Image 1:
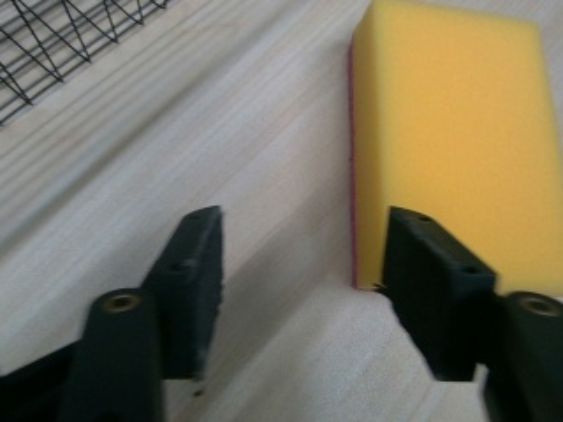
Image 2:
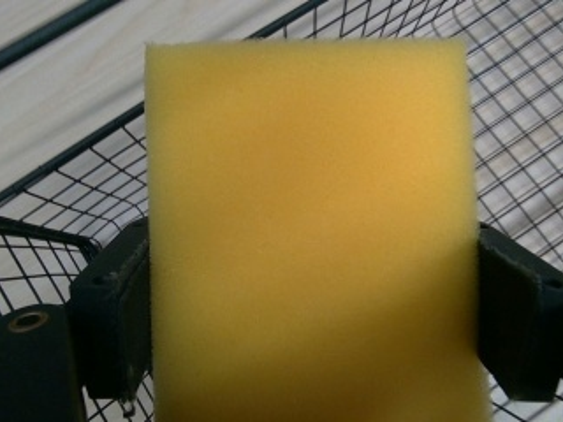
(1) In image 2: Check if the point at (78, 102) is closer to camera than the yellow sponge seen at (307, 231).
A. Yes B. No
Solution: B
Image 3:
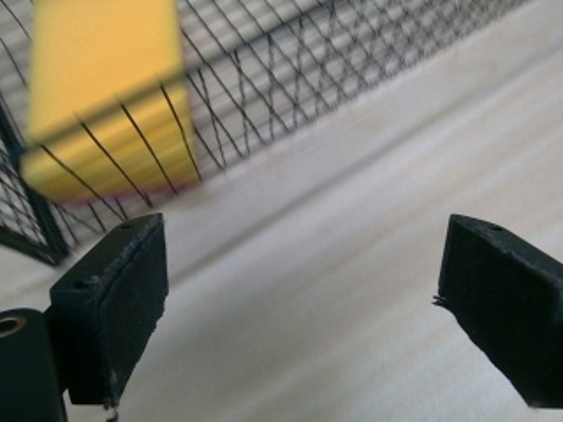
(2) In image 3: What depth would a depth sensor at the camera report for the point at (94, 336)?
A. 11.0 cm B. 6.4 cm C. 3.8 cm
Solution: B
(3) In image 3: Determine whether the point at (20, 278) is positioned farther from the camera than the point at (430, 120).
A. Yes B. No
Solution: B
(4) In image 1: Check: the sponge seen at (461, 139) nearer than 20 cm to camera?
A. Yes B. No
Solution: A
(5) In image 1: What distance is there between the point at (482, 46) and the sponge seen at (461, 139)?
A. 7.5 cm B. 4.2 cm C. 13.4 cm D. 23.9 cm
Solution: B
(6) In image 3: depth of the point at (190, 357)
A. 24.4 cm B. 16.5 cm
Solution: B
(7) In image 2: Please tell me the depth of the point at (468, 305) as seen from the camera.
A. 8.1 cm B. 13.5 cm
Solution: A
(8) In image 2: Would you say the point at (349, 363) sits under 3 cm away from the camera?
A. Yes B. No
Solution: B
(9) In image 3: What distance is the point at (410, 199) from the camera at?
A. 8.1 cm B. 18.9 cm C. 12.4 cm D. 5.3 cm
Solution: B
